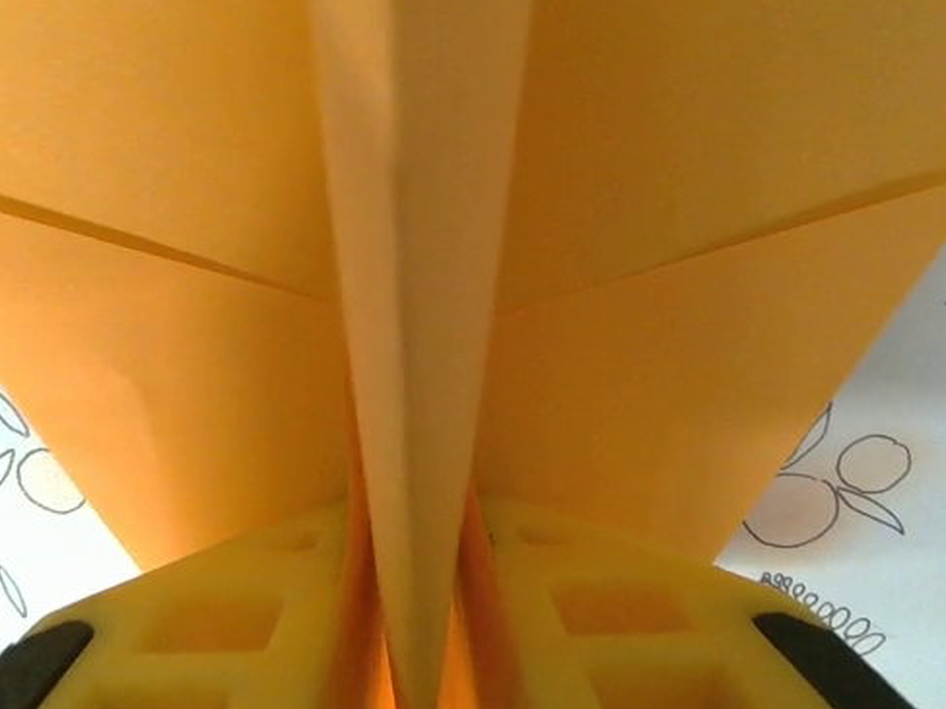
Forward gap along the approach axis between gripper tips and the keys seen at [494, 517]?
I can't spot any keys.
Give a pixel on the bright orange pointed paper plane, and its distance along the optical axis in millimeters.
[133, 70], 74 mm
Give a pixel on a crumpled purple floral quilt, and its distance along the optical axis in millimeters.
I can't see the crumpled purple floral quilt here.
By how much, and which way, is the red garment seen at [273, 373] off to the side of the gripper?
There isn't a red garment in this view.
